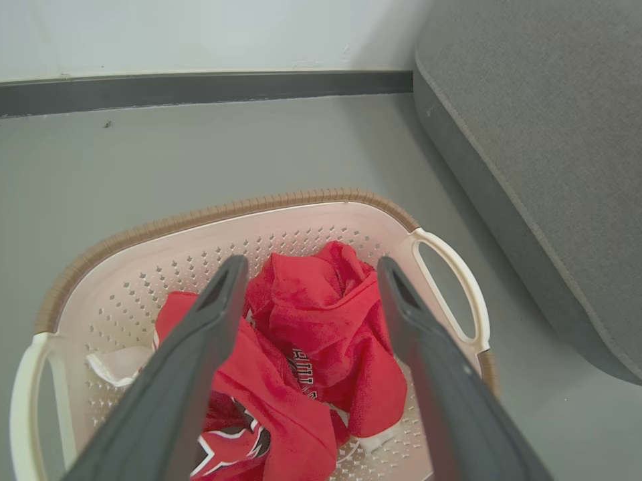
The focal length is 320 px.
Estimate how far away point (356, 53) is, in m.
0.522
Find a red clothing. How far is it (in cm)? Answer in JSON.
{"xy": [311, 294], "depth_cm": 26.0}
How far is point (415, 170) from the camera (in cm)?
54.3
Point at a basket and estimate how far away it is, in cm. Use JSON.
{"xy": [160, 258], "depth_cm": 26.1}
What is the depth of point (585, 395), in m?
0.463
